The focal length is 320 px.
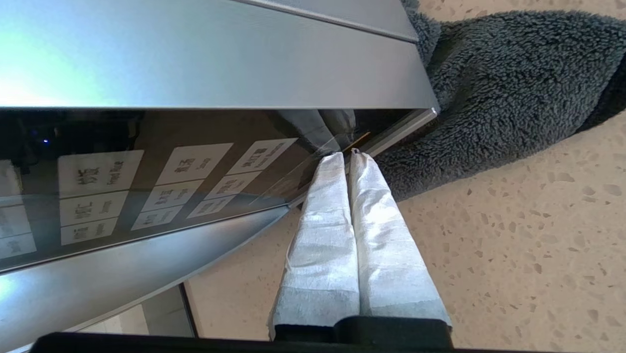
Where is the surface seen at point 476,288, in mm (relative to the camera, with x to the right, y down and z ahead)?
(77, 52, 149)

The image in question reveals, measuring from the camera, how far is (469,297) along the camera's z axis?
152 millimetres

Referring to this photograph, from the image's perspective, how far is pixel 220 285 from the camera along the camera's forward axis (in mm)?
337

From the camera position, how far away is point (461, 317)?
0.515 feet

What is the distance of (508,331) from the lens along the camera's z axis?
14.3 cm

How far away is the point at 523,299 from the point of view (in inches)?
5.40

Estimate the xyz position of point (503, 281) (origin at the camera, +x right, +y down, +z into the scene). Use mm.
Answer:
(85, 47, 141)

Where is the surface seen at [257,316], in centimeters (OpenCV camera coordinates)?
(-5.1, 12.8, 29.3)

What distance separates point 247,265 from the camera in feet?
0.955

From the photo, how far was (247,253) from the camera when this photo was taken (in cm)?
28.7

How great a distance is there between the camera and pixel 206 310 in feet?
1.228

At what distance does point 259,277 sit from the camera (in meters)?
0.279
